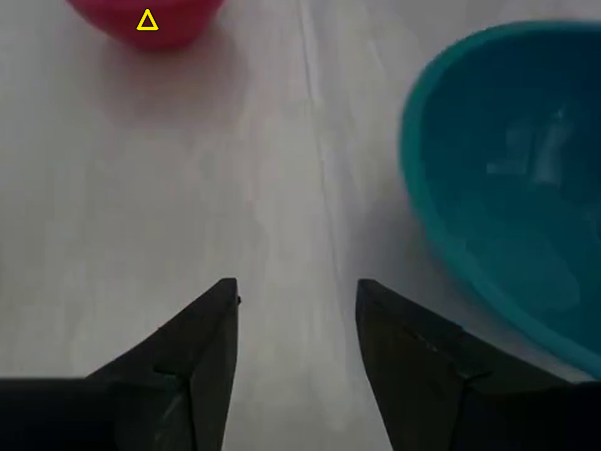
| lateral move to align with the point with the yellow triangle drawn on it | 0.080 meters left |
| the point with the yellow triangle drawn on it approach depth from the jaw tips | 0.158 meters |
